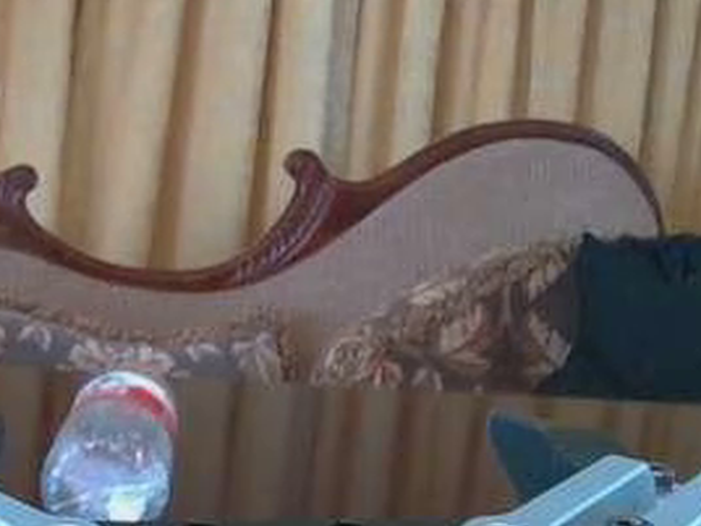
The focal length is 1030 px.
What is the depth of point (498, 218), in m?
2.05
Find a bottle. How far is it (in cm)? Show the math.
Location: (108, 461)
Edges: (54, 439), (171, 452)
Apparent size = √((171 − 54)² + (452 − 439)²) = 118 px
Actual size ≈ 6.3 cm
Distance from the camera = focal length × actual size / apparent size = 1030 × 6.3 / 118 = 55.0 cm
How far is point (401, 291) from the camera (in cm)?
196.4
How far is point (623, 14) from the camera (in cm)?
270.8
